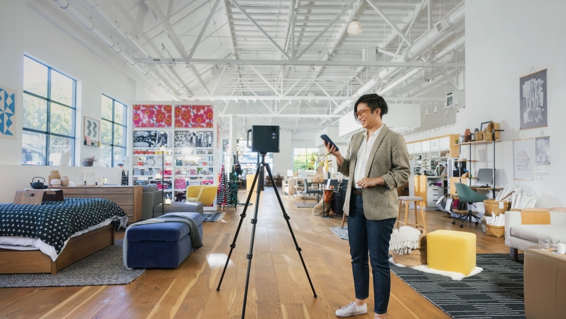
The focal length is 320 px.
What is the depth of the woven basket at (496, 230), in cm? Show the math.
Opposite edges: (485, 229), (504, 232)
True span ≈ 33.2 cm
Span in pixels = √((504 − 485)² + (232 − 229)²) = 19 px
Distance = focal length × true span ÷ span in pixels = 320 × 33.2 ÷ 19 = 559.2 cm
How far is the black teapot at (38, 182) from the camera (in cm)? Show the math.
Opposite edges: (30, 186), (48, 186)
True span ≈ 28.5 cm
Span in pixels = 48 − 30 = 18 px
Distance = focal length × true span ÷ span in pixels = 320 × 28.5 ÷ 18 = 506.7 cm
